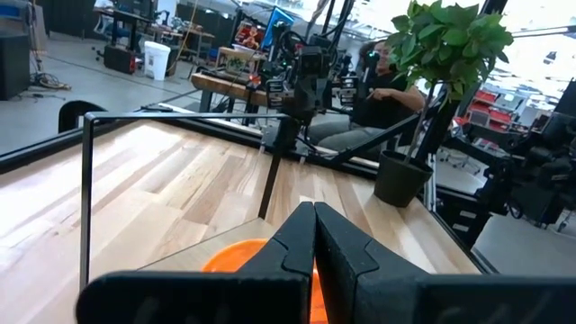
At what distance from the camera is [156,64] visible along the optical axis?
4.696 m

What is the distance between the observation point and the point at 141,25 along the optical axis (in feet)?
15.558

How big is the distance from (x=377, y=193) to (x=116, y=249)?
550 mm

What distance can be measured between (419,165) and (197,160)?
51.2cm

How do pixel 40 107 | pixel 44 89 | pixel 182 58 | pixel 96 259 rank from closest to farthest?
pixel 96 259, pixel 40 107, pixel 44 89, pixel 182 58

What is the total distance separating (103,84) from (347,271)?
4821 mm

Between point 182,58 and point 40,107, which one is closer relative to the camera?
point 40,107

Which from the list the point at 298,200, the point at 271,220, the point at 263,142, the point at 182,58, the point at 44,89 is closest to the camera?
the point at 271,220

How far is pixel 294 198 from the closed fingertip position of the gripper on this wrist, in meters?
0.458

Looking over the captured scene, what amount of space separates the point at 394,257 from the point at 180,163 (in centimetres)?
55.4

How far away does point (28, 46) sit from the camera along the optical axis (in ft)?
9.882

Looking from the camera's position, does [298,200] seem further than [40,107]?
No

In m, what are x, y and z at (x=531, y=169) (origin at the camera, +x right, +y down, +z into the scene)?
(0.619, 0.014, 0.737)

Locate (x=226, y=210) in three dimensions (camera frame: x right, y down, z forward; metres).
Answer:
(-0.101, 0.073, 0.462)

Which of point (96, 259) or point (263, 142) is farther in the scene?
point (263, 142)

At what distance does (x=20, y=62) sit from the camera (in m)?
2.870

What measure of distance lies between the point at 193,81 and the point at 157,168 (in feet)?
4.425

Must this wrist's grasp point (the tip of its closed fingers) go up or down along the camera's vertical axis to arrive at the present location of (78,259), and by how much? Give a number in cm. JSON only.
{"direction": "down", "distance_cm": 8.0}

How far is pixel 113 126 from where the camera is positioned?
621mm

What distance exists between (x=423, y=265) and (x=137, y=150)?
0.553 meters

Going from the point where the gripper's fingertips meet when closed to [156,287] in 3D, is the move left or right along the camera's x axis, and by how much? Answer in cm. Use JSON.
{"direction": "left", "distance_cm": 2.6}

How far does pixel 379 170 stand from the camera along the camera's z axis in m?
0.688

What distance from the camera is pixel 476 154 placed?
2.724 ft

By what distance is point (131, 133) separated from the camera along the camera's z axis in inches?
24.82

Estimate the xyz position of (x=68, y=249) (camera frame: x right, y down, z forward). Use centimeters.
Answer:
(-23.5, 9.1, 30.6)

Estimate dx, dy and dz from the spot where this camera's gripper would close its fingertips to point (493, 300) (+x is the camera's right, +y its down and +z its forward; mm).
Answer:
(15, -2, -74)

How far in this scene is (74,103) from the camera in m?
0.580
